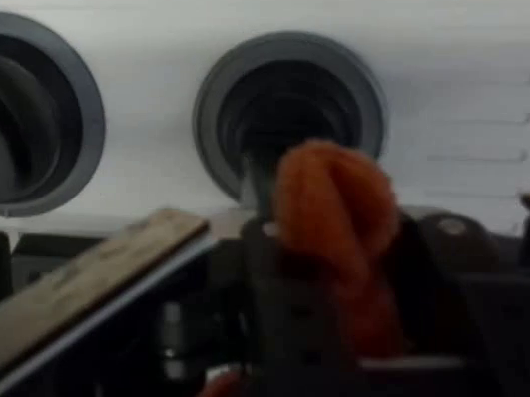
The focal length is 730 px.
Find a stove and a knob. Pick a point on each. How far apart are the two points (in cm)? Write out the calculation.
Stove: pixel (139, 91), depth ≈ 19.2 cm
Knob: pixel (294, 91), depth ≈ 17.7 cm
Gap in the image plane ≈ 3.8 cm
Depth gap = 19.2 - 17.7 = 1.5 cm
Straight-line distance = √(gap in the image plane² + depth gap²) = √(3.8² + 1.5²) = 4.1 cm
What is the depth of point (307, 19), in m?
0.178
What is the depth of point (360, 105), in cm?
17.9
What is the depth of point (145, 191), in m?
0.201
